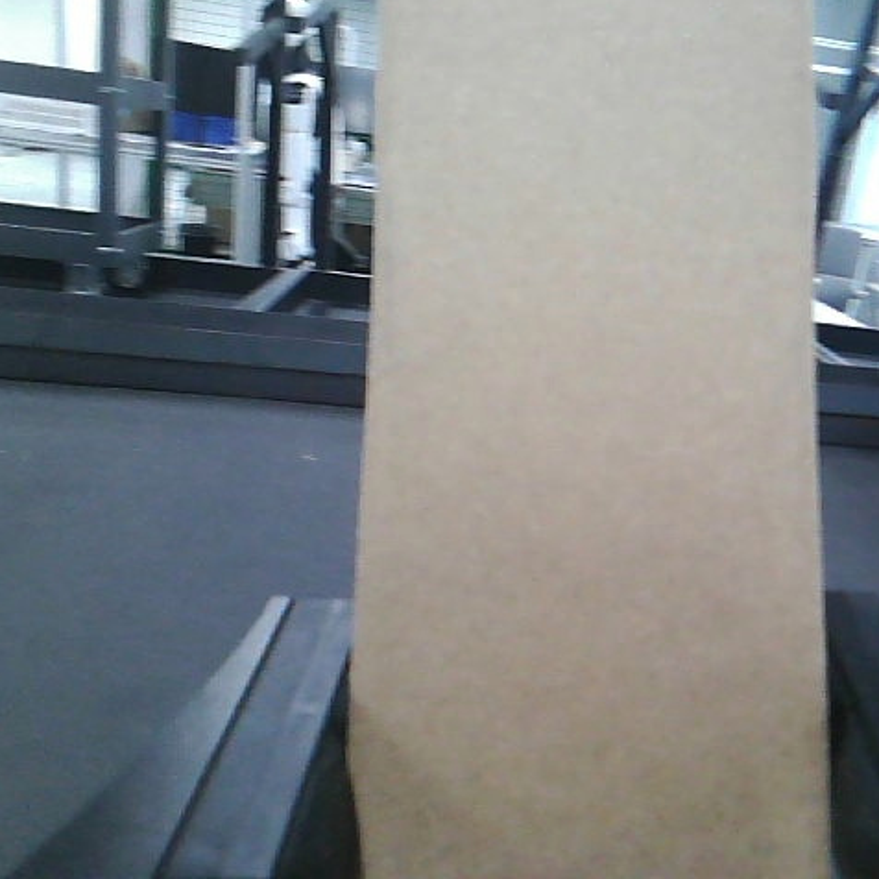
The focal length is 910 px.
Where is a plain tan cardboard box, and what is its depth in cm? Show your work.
Position in the image: (591, 436)
Endpoints: (364, 435), (815, 435)
Size in pixels = 815 - 364 = 451 px
True size: about 4.7 cm
Distance from the camera = focal length * true size / size in pixels = 910 * 4.7 / 451 = 9.5 cm
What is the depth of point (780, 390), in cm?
9.5
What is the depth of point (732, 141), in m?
0.097
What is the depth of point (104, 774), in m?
0.470
